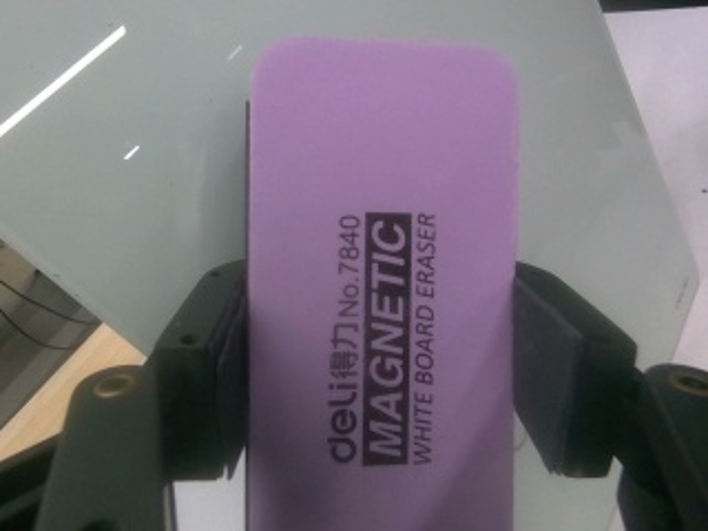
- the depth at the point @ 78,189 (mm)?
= 88
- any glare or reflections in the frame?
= yes, bright white streaks at upper left
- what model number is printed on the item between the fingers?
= It's marked No.7840.
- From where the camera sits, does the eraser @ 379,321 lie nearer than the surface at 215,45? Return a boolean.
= True
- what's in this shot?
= A purple Deli magnetic whiteboard eraser sits between two black gripper fingers, with a glossy pale grey-green panel behind it.
